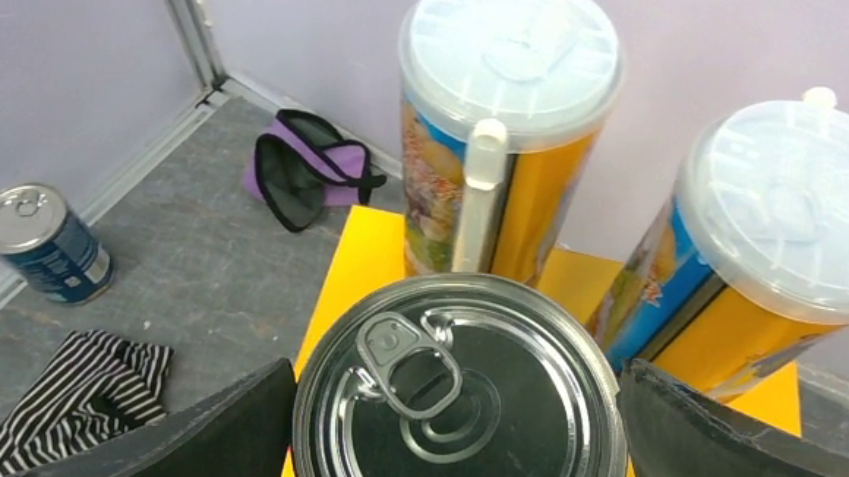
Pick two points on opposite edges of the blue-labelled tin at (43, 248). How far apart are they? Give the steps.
Physical span ≈ 7.4 cm
Opposite edges: (17, 270), (78, 220)
Apparent span = √((78 - 17)² + (270 - 220)²) = 79 px
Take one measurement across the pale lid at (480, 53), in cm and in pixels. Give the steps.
Physical span ≈ 6.2 cm
Opposite edges: (402, 39), (619, 80)
Apparent span = √((619 - 402)² + (80 - 39)²) = 221 px
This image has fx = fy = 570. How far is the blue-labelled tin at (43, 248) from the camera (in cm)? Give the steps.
Distance = focal length · physical span / apparent span = 570 · 7.4 / 79 = 53.4 cm
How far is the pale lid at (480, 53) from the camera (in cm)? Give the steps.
Distance = focal length · physical span / apparent span = 570 · 6.2 / 221 = 16.0 cm
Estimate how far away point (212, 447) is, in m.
0.10
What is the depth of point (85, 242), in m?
0.60
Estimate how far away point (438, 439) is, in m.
0.14
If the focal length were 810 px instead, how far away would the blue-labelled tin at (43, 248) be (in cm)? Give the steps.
Distance = focal length · physical span / apparent span = 810 · 7.4 / 79 = 75.9 cm
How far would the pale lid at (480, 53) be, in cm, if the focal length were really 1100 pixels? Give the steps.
Distance = focal length · physical span / apparent span = 1100 · 6.2 / 221 = 30.9 cm
